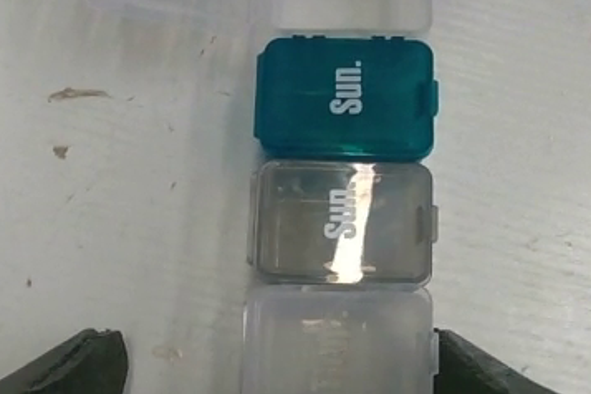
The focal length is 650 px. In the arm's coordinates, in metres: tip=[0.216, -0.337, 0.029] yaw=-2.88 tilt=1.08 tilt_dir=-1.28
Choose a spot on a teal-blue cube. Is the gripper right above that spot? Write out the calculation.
Teal-blue cube: pixel (333, 96)
Where the gripper would land: (271, 346)
Error right in the picture ≈ 0.014 m
Error up in the picture ≈ 0.054 m
Picture right, in the arm's axes = (cos(yaw), sin(yaw)) = (cos(-2.88), sin(-2.88)) = (-0.966, -0.259)
Picture up, in the arm's axes = (-sin(yaw), cos(yaw)) = (0.259, -0.966)
Move = error right × picture right + error up × picture up = 0.014 × (-0.966, -0.259) + 0.054 × (0.259, -0.966) = (0.000, -0.056) m
Target = tip + move = (0.216, -0.337) + (0.000, -0.056) = (0.216, -0.393) m
Distance to move = √(0.000² + (-0.056)²) = 0.056 m
Lined up (within 0.02 m)? 0.056 ≥ 0.02, so no
